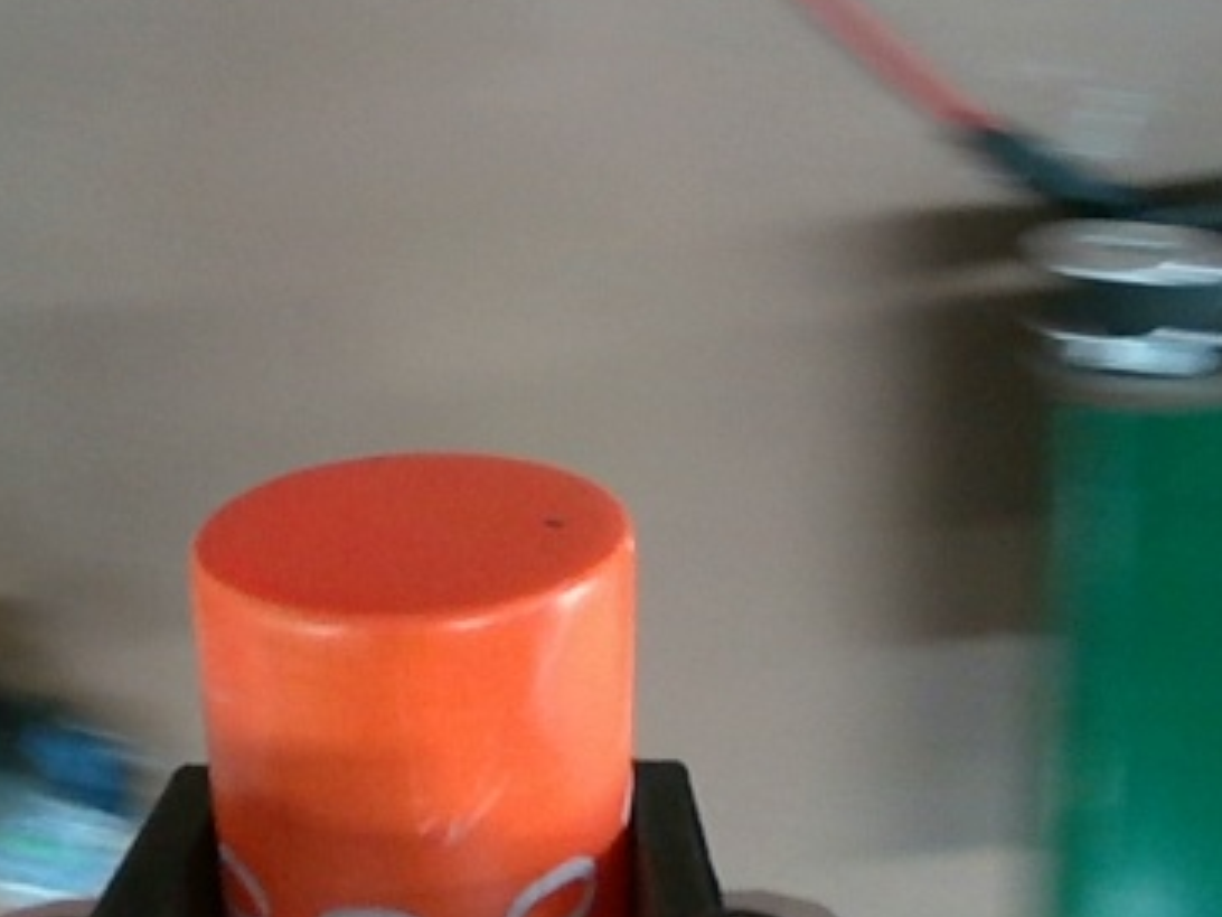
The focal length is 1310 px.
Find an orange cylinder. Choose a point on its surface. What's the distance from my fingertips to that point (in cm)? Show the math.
Where the fingertips would meet: pixel (432, 832), depth ≈ 16.4 cm
Orange cylinder: pixel (411, 613), depth ≈ 12.0 cm
Forward = object depth − fingertip depth = 12.0 − 16.4 = -4.4 cm
Right of the fingertips ≈ 0.1 cm
Down from the fingertips ≈ -3.7 cm
Distance = √(forward² + right² + down²) = √((-4.4)² + 0.1² + (-3.7)²) = 5.7 cm
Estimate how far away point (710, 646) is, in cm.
32.9
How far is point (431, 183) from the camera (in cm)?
27.9
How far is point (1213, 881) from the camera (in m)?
0.274
